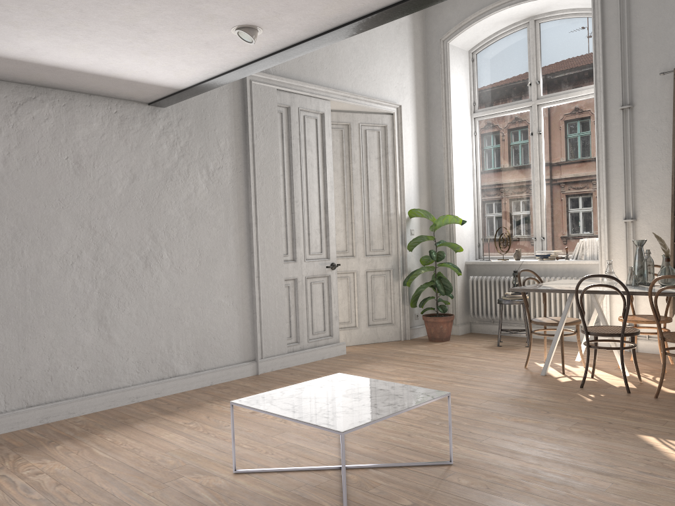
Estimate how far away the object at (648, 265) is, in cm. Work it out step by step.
Endpoints: (648, 249), (648, 285)
Physical size ≈ 30.1 cm
Size in pixels = 285 - 249 = 36 px
Focal length ≈ 580 px
Depth = focal length * physical size / size in pixels = 580 * 30.1 / 36 = 484.9 cm
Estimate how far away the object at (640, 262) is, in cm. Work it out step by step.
Endpoints: (640, 239), (638, 284)
Physical size ≈ 39.1 cm
Size in pixels = sqrt((640 - 638)^2 + (284 - 239)^2) = 45 px
Depth = focal length * physical size / size in pixels = 580 * 39.1 / 45 = 504.0 cm
